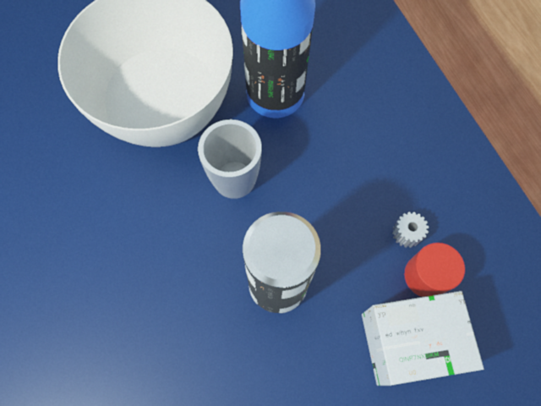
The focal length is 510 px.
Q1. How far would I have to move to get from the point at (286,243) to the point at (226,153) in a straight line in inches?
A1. around 6.8 in

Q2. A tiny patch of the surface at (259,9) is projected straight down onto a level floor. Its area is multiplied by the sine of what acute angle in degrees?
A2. around 25°

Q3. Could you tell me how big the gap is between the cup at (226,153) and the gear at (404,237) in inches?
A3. around 5.3 in

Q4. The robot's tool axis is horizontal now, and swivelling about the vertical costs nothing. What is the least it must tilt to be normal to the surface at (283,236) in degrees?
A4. around 90°

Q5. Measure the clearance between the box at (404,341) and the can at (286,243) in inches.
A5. around 2.1 in

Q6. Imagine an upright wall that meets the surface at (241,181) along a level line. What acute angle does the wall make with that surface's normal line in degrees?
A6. around 87°

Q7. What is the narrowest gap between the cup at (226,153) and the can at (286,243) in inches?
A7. around 2.3 in

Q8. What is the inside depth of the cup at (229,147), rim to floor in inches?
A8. around 2.6 in

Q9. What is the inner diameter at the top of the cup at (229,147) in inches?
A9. around 1.8 in

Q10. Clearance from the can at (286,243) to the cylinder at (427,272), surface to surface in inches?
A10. around 3.6 in

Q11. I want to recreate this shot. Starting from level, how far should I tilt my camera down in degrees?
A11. around 70°

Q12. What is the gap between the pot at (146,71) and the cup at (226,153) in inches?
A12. around 0.6 in

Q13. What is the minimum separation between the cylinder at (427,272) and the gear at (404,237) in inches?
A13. around 0.3 in

